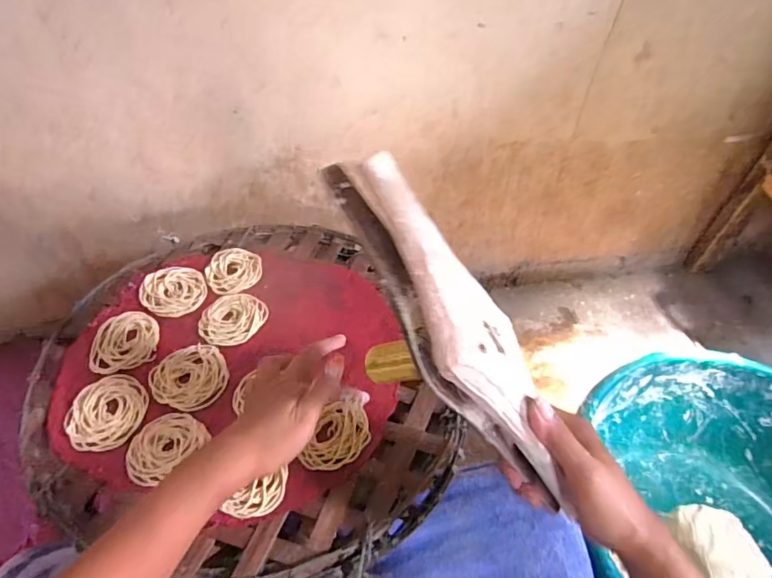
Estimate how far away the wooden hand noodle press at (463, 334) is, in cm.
36.0
